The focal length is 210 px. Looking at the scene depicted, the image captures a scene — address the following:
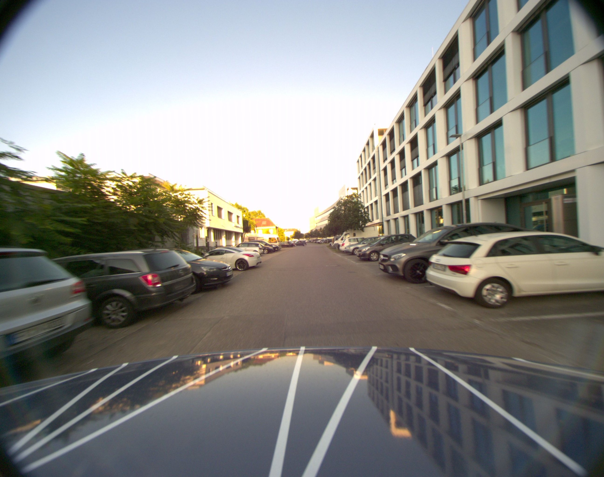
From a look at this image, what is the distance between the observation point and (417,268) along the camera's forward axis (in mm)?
6416

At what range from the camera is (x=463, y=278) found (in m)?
4.36

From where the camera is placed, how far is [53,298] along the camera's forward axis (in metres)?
2.64

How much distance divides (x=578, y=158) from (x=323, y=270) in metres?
10.2

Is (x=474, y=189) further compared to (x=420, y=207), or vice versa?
(x=420, y=207)

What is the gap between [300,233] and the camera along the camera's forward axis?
68641 mm

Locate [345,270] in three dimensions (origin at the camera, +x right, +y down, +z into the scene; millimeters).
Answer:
(2126, 1507, 10644)

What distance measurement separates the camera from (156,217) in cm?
896

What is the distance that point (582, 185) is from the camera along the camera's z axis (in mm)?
7209

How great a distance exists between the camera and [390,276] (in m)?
6.88

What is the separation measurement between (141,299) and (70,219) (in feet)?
15.4

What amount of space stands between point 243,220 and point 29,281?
55002 millimetres

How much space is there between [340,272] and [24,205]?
1064cm

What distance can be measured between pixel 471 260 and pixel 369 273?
18.2 ft

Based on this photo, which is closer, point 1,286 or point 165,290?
point 1,286

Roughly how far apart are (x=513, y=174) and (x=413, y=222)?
35.4 feet

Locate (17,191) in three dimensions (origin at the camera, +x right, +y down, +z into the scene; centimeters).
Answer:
(-666, -115, 494)

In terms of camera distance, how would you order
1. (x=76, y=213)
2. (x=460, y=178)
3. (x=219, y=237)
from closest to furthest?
1. (x=76, y=213)
2. (x=460, y=178)
3. (x=219, y=237)

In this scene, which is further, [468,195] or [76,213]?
[468,195]

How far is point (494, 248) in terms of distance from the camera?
4307 millimetres

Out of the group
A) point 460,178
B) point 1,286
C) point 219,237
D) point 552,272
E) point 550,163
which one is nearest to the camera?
point 1,286

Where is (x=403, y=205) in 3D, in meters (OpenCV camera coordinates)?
(10.79, -3.76, 22.73)

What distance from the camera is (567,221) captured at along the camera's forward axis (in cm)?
818
